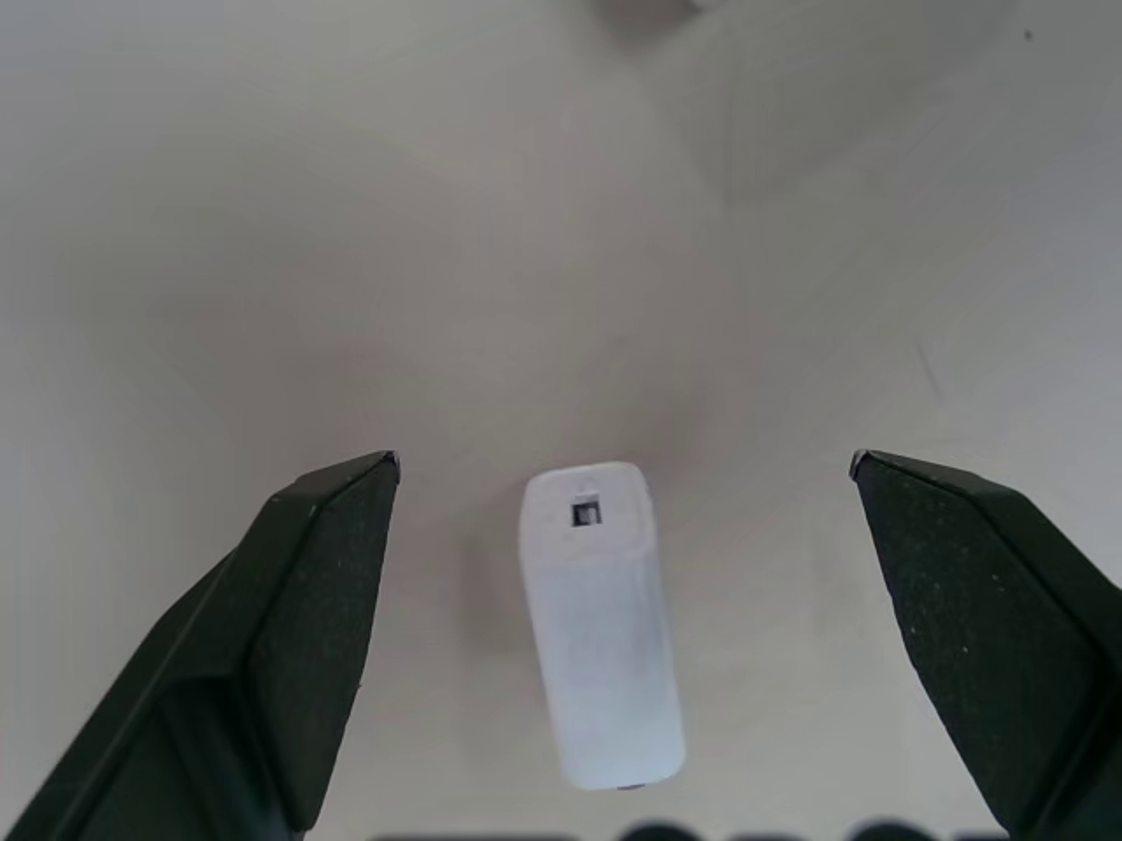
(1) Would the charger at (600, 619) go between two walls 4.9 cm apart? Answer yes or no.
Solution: Yes.
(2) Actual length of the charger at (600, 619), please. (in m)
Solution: 0.056 m.
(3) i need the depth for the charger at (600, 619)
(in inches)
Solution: 4.4 in.
